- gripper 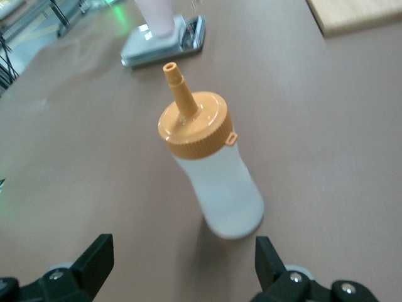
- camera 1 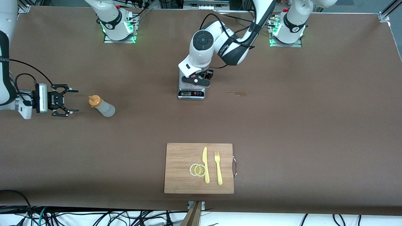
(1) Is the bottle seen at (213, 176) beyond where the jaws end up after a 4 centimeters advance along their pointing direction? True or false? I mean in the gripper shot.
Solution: False
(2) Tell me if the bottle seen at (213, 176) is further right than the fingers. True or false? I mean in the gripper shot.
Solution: True
